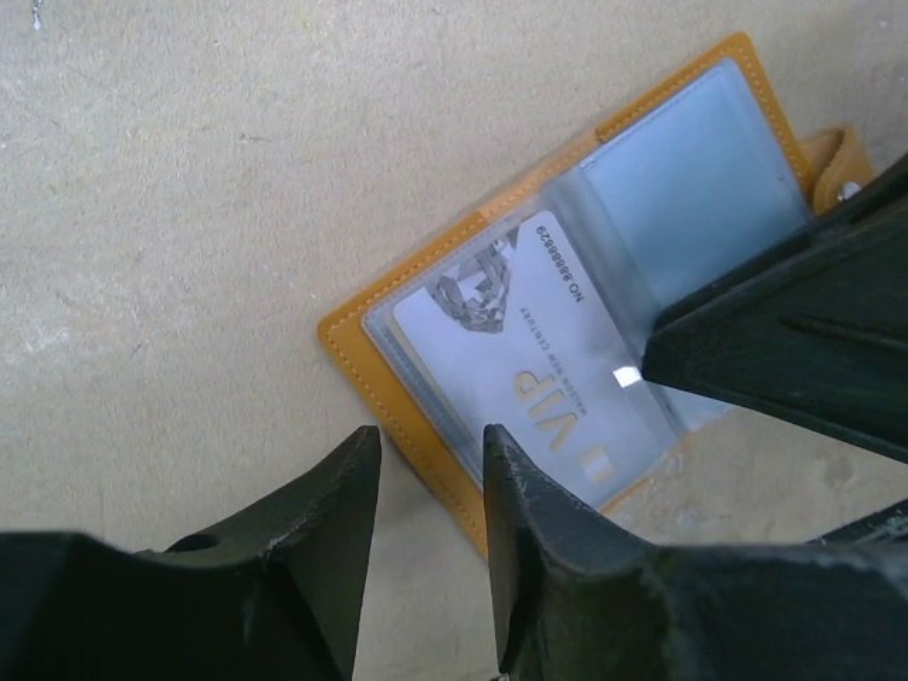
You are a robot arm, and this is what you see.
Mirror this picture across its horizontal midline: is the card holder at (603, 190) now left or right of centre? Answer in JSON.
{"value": "right"}
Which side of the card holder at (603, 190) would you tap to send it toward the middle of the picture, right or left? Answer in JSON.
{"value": "right"}
